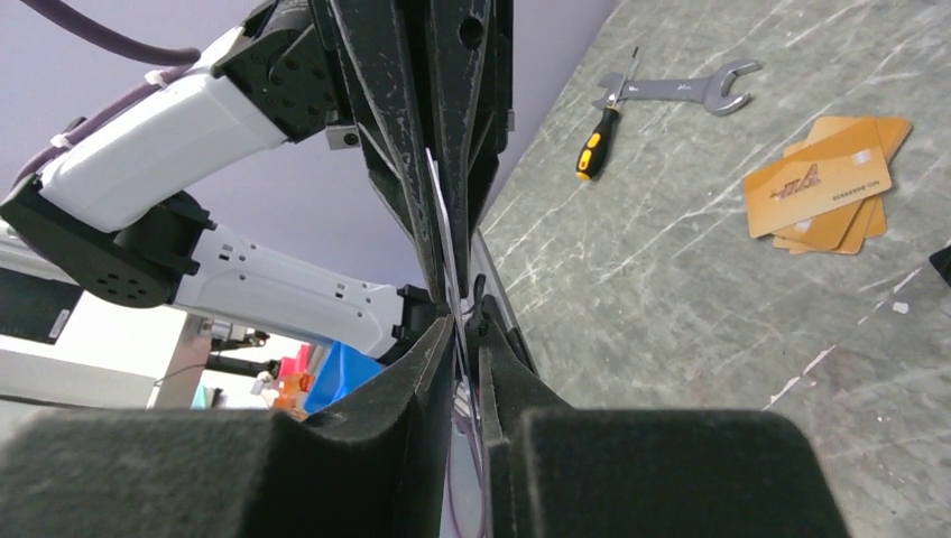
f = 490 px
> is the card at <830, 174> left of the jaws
no
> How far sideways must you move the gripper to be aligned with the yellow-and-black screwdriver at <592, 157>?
right by 122mm
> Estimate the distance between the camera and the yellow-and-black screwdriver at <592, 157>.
527mm
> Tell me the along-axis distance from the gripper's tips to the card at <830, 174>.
165mm
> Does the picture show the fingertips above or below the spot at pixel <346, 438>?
above
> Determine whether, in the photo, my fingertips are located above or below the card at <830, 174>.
below
